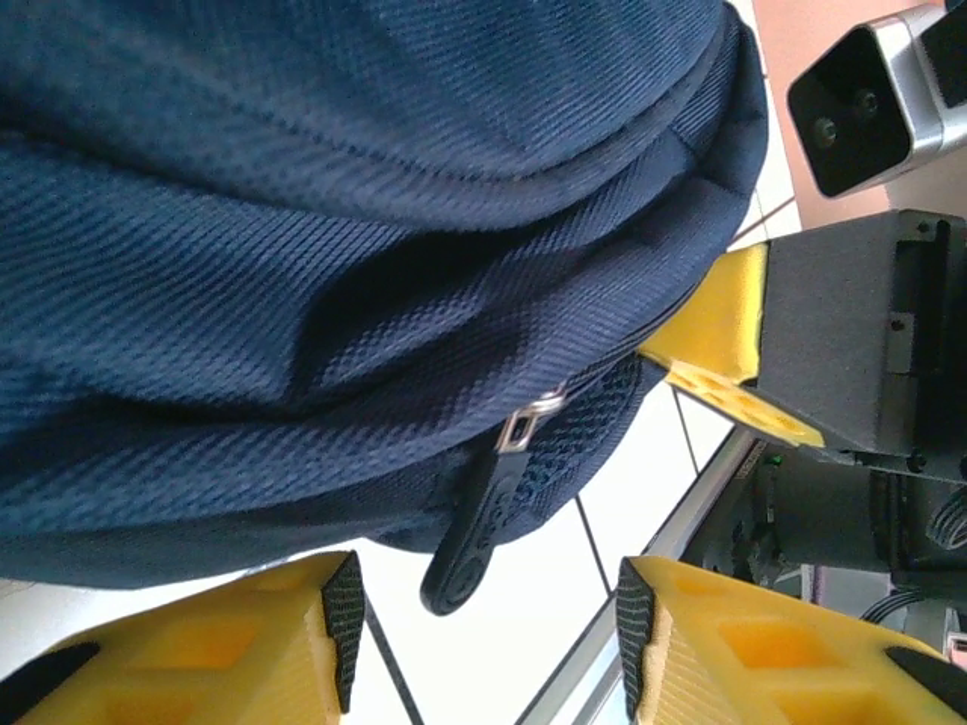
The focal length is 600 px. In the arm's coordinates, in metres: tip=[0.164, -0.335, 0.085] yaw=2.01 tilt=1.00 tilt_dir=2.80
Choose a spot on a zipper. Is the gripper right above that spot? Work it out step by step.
Zipper: pixel (458, 565)
Where the gripper would land: (444, 576)
Offset right in the image ≈ 0.004 m
Offset up in the image ≈ 0.001 m
Image right, in the arm's axes = (cos(yaw), sin(yaw)) = (cos(2.01), sin(2.01)) = (-0.425, 0.905)
Image up, in the arm's axes = (-sin(yaw), cos(yaw)) = (-0.905, -0.425)
Move = offset right × image right + offset up × image up = 0.004 × (-0.425, 0.905) + 0.001 × (-0.905, -0.425) = (-0.003, 0.003) m
New position = tip + move = (0.164, -0.335) + (-0.003, 0.003) = (0.161, -0.332) m
Length of the move = √((-0.003)² + 0.003²) = 0.004 m
Lined up (within 0.02 m)? 0.004 < 0.02, so yes
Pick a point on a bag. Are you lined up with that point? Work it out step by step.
Bag: pixel (318, 237)
Where the gripper would land: (444, 576)
Offset right in the image ≈ -0.035 m
Offset up in the image ≈ 0.046 m
Image right, in the arm's axes = (cos(yaw), sin(yaw)) = (cos(2.01), sin(2.01)) = (-0.425, 0.905)
Image up, in the arm's axes = (-sin(yaw), cos(yaw)) = (-0.905, -0.425)
Move = offset right × image right + offset up × image up = -0.035 × (-0.425, 0.905) + 0.046 × (-0.905, -0.425) = (-0.027, -0.051) m
New position = tip + move = (0.164, -0.335) + (-0.027, -0.051) = (0.137, -0.386) m
Length of the move = √((-0.027)² + (-0.051)²) = 0.058 m
Lined up (within 0.02 m)? 0.058 ≥ 0.02, so no
